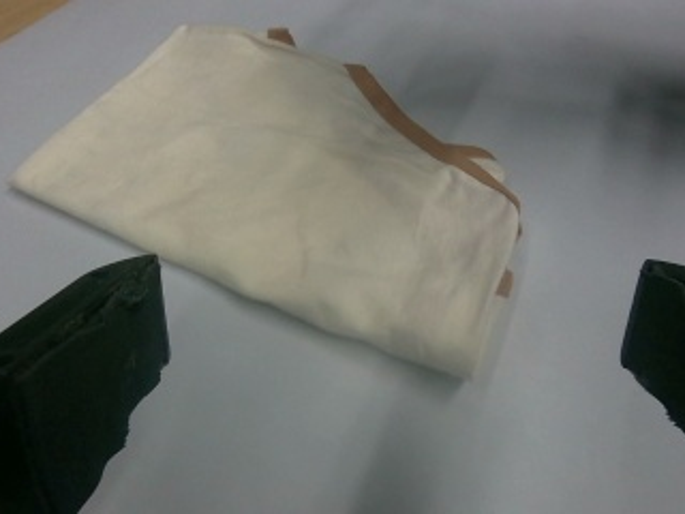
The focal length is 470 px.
**Question:** the depth at point column 230, row 176? Give it in centimeters. Roughly is fine. Spell it out.
**Answer:** twenty-two centimetres

**Question:** If you measured straight from point column 75, row 112 to point column 358, row 305 with a ruler, what would you get? Give it in centimeters. Roughly is fine. Spell it out.
**Answer:** twenty centimetres

**Question:** Need depth of point column 88, row 86 from the camera. Give it in centimeters. Roughly is fine. Spell it out.
**Answer:** twenty-eight centimetres

**Question:** what is distance of point column 358, row 305 to the camera
Give it in centimeters. Roughly is fine. Spell it out.
**Answer:** eighteen centimetres

**Question:** For point column 649, row 311 and point column 208, row 253, which is farther from the camera?
**Answer:** point column 208, row 253

**Question:** For my depth test, please say which of point column 343, row 433 and point column 75, row 112 is the farther object.
**Answer:** point column 75, row 112

